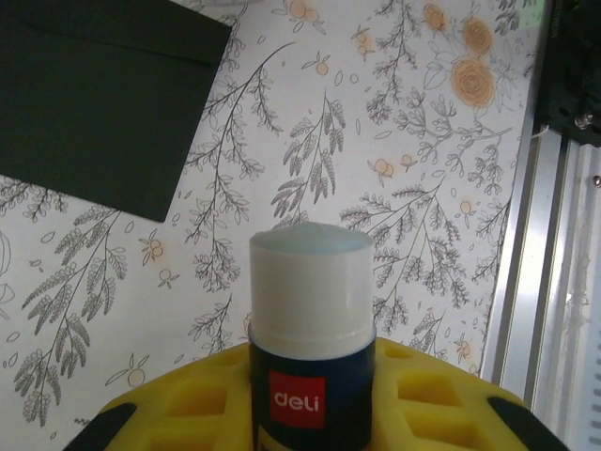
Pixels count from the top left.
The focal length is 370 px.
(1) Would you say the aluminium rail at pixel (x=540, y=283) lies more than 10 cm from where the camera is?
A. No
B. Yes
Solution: B.
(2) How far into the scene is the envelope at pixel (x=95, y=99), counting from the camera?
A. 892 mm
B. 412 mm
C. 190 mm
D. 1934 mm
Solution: C.
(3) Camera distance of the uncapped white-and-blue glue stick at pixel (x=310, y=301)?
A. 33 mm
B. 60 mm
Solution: B.
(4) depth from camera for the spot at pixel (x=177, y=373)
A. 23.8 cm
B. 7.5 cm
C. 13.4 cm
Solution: B.
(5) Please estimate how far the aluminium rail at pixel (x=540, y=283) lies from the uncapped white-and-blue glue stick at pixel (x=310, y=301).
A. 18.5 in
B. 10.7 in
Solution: B.
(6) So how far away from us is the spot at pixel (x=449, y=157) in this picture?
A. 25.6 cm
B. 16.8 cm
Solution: A.
